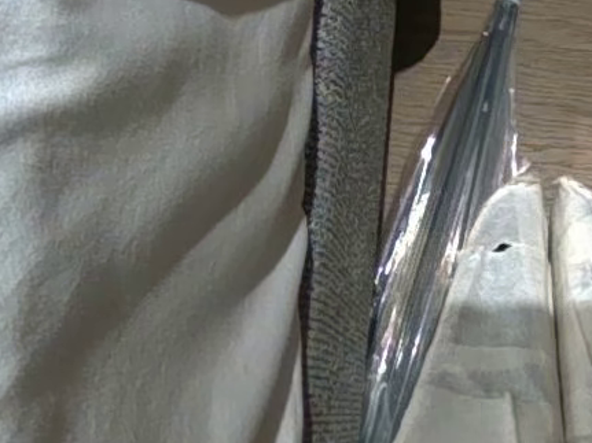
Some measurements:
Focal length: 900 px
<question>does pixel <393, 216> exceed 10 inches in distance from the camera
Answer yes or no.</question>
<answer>yes</answer>
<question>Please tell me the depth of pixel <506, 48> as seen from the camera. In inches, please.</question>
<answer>25.7</answer>
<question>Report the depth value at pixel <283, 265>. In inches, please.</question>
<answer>11.8</answer>
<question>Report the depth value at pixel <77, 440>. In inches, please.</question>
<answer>8.0</answer>
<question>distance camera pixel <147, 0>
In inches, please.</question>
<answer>8.3</answer>
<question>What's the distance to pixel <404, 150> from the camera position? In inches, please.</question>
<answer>26.1</answer>
